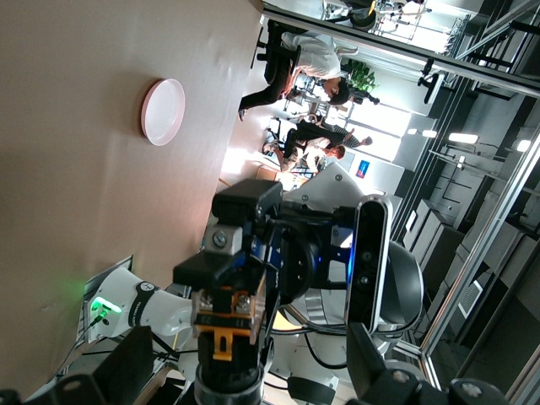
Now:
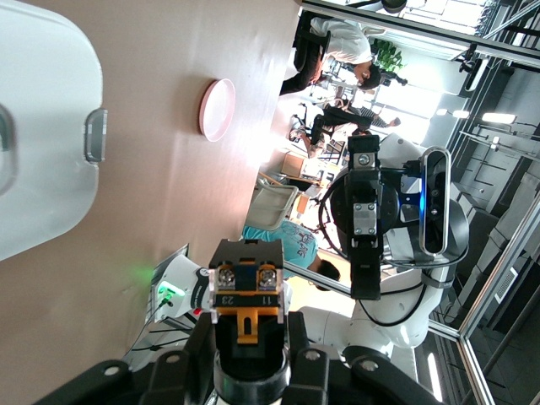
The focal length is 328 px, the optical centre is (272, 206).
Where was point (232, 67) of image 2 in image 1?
[181, 68]
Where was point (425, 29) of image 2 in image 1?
[385, 42]
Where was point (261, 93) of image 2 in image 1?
[219, 99]
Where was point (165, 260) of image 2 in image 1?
[102, 273]
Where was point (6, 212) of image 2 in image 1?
out of view
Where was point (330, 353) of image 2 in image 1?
on the gripper
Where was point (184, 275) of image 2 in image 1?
[122, 290]
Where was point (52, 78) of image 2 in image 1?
out of view
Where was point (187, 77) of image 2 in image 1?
[123, 73]
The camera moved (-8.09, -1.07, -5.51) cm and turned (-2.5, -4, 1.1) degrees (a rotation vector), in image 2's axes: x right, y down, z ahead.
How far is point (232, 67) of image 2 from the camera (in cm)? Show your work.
Match in image 1: (181, 68)
Lens distortion: small
Corrected for the turn = (181, 68) rotated by (2.5, 4, -1.1) degrees = (201, 55)
Disparity in x = 201 - 232 = -31 px
Pixels from centre = 201 - 272 = -71 px
Depth = (focal length × move right - pixels from centre × move ahead) / disparity = (328 × (-8.09) - (-71) × (-5.51)) / (-31) = (-2653.52 - 391.21) / (-31) = -3044.73 / (-31) = 98.2 cm
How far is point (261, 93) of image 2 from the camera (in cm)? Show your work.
Match in image 1: (219, 99)
Lens distortion: small
Corrected for the turn = (219, 99) rotated by (2.5, 4, -1.1) degrees = (239, 85)
Disparity in x = 239 - 261 = -22 px
Pixels from centre = 239 - 272 = -33 px
Depth = (focal length × move right - pixels from centre × move ahead) / disparity = (328 × (-8.09) - (-33) × (-5.51)) / (-22) = (-2653.52 - 181.83) / (-22) = -2835.35 / (-22) = 128.9 cm
